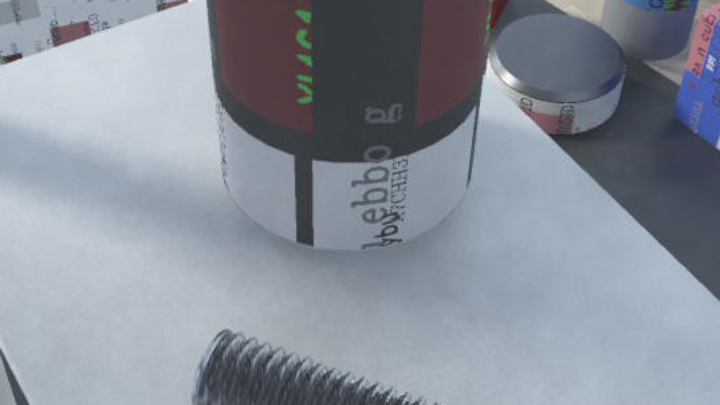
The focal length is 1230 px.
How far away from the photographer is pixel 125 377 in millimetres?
280

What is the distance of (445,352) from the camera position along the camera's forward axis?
11.28 inches

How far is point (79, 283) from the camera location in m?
0.299

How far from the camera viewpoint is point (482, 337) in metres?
0.290

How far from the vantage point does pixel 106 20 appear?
604 mm

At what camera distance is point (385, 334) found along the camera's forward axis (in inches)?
11.40

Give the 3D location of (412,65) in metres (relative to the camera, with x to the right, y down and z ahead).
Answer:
(0.011, -0.029, 0.263)

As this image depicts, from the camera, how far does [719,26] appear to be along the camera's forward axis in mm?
713

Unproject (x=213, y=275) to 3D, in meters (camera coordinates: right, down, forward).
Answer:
(-0.036, 0.018, 0.301)

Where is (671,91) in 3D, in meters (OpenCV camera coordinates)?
(0.200, -0.071, 0.795)

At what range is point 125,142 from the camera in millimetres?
333

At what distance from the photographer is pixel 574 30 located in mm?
781
